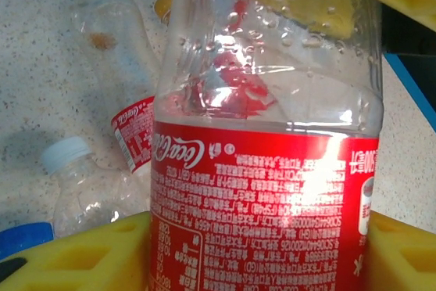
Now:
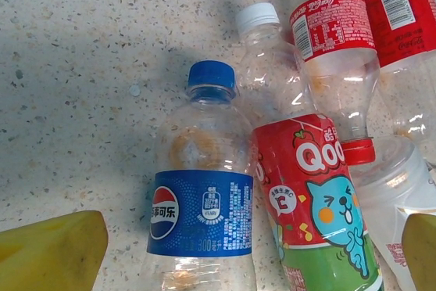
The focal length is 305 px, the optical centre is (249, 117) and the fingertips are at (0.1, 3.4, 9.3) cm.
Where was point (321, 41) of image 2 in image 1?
[138, 153]
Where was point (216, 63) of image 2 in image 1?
[17, 229]
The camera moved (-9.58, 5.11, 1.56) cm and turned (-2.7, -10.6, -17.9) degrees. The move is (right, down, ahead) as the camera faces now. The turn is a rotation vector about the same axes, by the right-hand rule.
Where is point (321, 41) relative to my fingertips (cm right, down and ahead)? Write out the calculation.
Same point in image 1: (138, 153)
Lens distortion: small
Without the rotation = (138, 153) rotated by (2.7, 10.6, 17.9) degrees = (195, 112)
Parallax in x = 195 - 321 = -126 px
Pixels from centre = 195 - 249 = -54 px
Depth = (focal length · move right - pixels from centre · move ahead) / parallax = (305 · (-9.58) - (-54) · 1.56) / (-126) = (-2921.9 - (-84.24)) / (-126) = -2837.66 / (-126) = 22.5 cm
Right of the camera = (x - centre x) · depth / focal length = (321 - 249) · 22.5 / 305 = 5.3 cm
Down from the camera = (y - centre y) · depth / focal length = (41 - 117) · 22.5 / 305 = -5.6 cm
From the fingertips = (right, down, depth) - fingertips = (5.3, -5.6, 22.5) - (0.1, 3.4, 9.3) = (5.2, -9.0, 13.2) cm
Between the fingers? no
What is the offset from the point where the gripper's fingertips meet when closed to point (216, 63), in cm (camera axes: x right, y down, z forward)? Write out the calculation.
Same point in image 1: (17, 229)
Lens distortion: small
Without the rotation = (17, 229) rotated by (2.7, 10.6, 17.9) degrees = (80, 143)
Parallax in x = 80 - 216 = -136 px
Pixels from centre = 80 - 249 = -169 px
Depth = (focal length · move right - pixels from centre · move ahead) / parallax = (305 · (-9.58) - (-169) · 1.56) / (-136) = (-2921.9 - (-263.64)) / (-136) = -2658.26 / (-136) = 19.5 cm
Right of the camera = (x - centre x) · depth / focal length = (216 - 249) · 19.5 / 305 = -2.1 cm
Down from the camera = (y - centre y) · depth / focal length = (63 - 117) · 19.5 / 305 = -3.5 cm
From the fingertips = (right, down, depth) - fingertips = (-2.1, -3.5, 19.5) - (0.1, 3.4, 9.3) = (-2.2, -6.9, 10.2) cm
Between the fingers? no
